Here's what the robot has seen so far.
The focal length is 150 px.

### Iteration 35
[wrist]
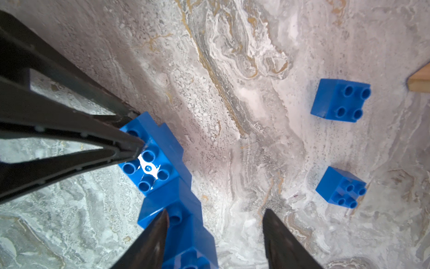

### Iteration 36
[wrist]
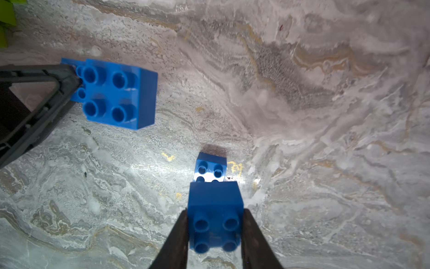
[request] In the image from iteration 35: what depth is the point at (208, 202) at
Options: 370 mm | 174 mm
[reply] 174 mm
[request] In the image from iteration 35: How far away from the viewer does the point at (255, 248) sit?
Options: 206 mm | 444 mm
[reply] 206 mm
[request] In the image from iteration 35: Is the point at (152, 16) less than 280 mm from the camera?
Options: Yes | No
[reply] Yes
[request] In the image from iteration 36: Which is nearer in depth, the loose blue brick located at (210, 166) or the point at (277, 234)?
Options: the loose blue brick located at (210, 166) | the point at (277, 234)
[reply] the loose blue brick located at (210, 166)
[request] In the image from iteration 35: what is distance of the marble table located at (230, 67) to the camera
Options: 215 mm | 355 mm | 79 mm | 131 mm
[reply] 131 mm
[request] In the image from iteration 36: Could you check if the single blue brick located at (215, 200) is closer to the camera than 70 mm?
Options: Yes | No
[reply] No
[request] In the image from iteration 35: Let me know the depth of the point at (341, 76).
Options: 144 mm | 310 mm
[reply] 144 mm
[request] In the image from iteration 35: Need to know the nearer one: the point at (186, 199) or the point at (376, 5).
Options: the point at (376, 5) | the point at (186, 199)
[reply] the point at (186, 199)
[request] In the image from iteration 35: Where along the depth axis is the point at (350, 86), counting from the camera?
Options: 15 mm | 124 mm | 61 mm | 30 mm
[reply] 124 mm
